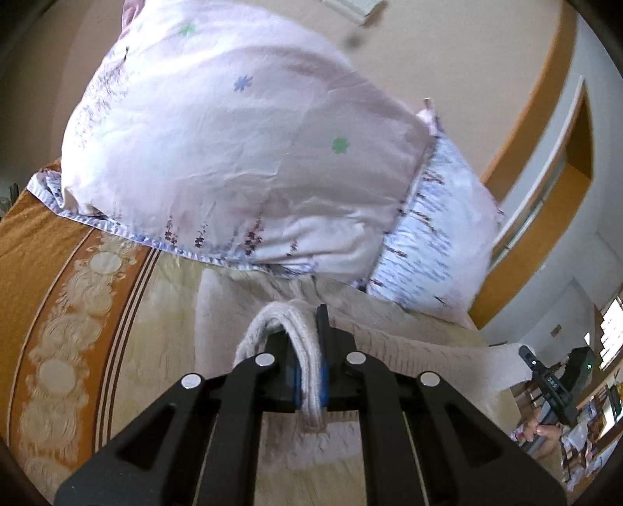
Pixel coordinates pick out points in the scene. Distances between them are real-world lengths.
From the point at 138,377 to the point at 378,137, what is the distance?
392 millimetres

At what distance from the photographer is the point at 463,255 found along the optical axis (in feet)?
1.486

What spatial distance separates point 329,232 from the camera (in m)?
0.337

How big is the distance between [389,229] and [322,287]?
0.172 m

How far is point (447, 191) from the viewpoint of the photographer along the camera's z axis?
0.420 m

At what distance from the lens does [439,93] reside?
36.3 centimetres

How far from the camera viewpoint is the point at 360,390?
6.9 centimetres

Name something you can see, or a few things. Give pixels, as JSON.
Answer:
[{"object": "cream ribbed knit garment", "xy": [273, 323]}]

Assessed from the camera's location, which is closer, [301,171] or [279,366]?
[279,366]

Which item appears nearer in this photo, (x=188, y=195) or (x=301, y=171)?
(x=188, y=195)

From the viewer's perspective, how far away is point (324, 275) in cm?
35.6

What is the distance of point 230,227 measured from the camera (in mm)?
264

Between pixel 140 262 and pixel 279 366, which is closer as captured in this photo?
pixel 279 366

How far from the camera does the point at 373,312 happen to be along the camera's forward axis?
402mm

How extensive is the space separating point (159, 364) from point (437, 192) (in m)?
0.509

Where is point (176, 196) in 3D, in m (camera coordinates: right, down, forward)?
(-0.141, -0.061, 0.220)

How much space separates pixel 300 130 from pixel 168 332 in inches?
9.83

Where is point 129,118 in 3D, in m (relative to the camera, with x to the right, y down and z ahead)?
(-0.192, -0.145, 0.169)
